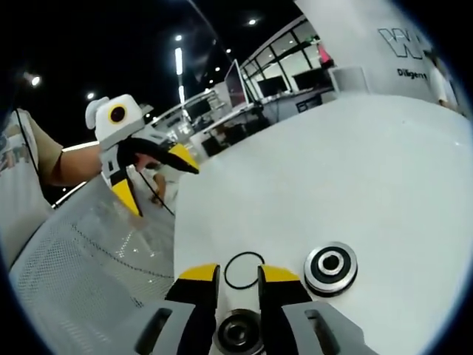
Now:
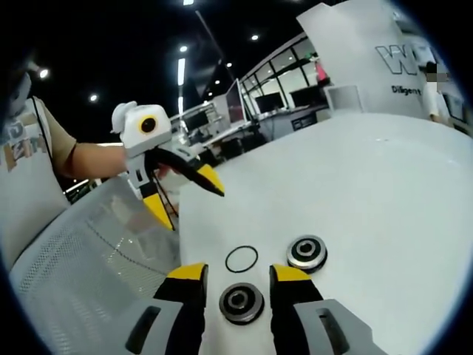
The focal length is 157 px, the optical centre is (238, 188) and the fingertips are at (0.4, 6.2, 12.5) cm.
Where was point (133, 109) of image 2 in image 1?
[104, 102]
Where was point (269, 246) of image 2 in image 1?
[277, 252]
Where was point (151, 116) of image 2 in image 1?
[119, 105]
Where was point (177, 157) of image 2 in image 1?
[149, 142]
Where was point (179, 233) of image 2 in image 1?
[174, 235]
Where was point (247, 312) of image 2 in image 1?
[250, 350]
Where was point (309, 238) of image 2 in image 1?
[333, 247]
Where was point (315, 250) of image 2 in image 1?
[344, 265]
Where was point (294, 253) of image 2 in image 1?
[315, 269]
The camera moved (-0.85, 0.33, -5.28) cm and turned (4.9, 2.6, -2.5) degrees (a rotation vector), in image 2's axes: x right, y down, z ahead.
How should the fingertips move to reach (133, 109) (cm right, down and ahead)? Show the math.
Match in image 1: (104, 102)
Lens distortion: too large to triangulate
Estimated depth ≈ 16.7 cm
Right of the camera ≈ -15.1 cm
Down from the camera ≈ -11.3 cm
From the fingertips = (right, down, depth) − fingertips = (-15.1, -11.3, 16.7) − (0.4, 6.2, 12.5) = (-15.5, -17.5, 4.2) cm
Is that point where the fingertips would close? no
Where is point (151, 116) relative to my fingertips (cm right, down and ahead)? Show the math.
Match in image 1: (119, 105)
Lens distortion: too large to triangulate
Estimated depth ≈ 17.7 cm
Right of the camera ≈ -12.1 cm
Down from the camera ≈ -10.0 cm
From the fingertips = (right, down, depth) − fingertips = (-12.1, -10.0, 17.7) − (0.4, 6.2, 12.5) = (-12.5, -16.2, 5.2) cm
Is that point where the fingertips would close? no
